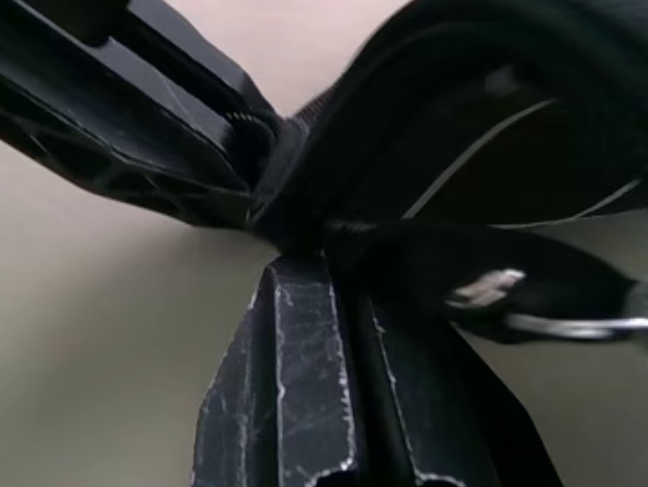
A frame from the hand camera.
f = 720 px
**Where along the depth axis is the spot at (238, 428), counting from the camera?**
about 62mm

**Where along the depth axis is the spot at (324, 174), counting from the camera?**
about 81mm

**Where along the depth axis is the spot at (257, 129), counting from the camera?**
about 124mm

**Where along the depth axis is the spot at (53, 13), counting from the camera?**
about 105mm

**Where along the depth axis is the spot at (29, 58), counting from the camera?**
about 101mm

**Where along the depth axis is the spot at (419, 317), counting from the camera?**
about 73mm

